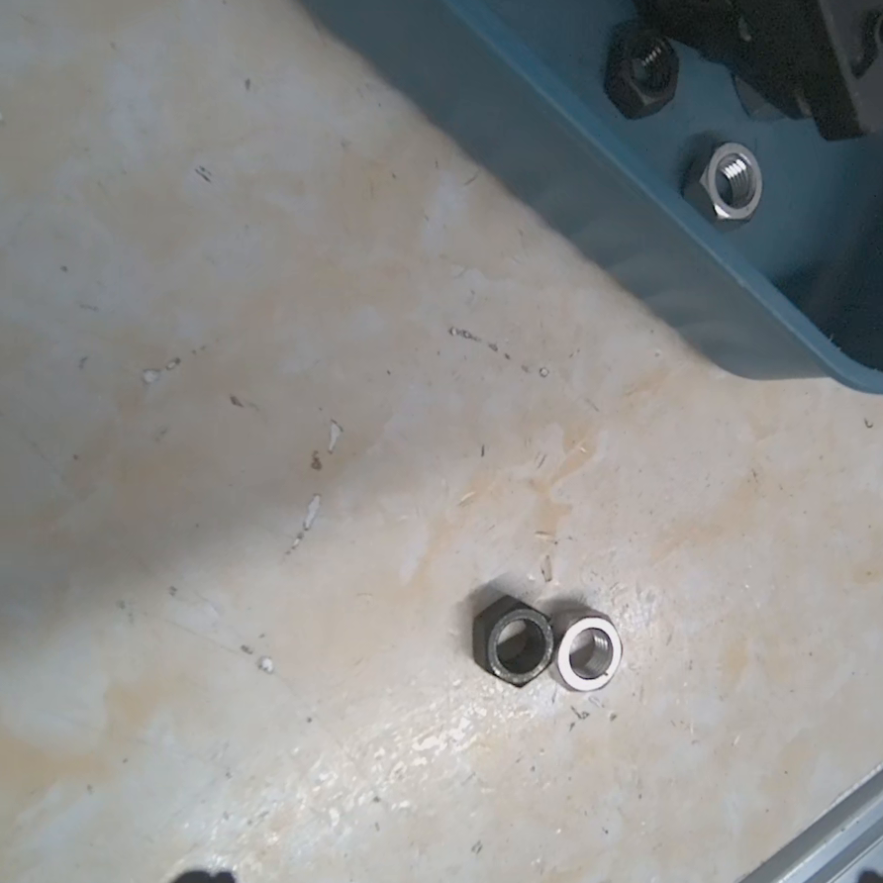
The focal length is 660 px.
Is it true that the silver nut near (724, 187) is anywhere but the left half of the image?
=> Yes
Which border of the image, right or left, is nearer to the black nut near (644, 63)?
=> Right
